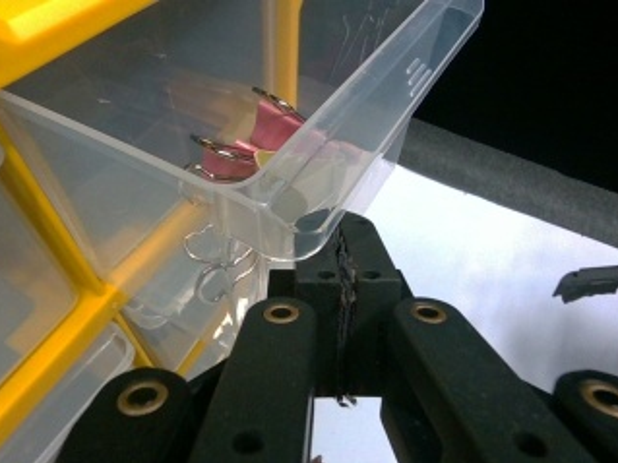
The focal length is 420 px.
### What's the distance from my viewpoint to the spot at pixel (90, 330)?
5.6 inches.

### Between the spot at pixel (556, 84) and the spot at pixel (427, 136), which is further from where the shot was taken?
The spot at pixel (427, 136).

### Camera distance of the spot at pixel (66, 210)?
4.3 inches.

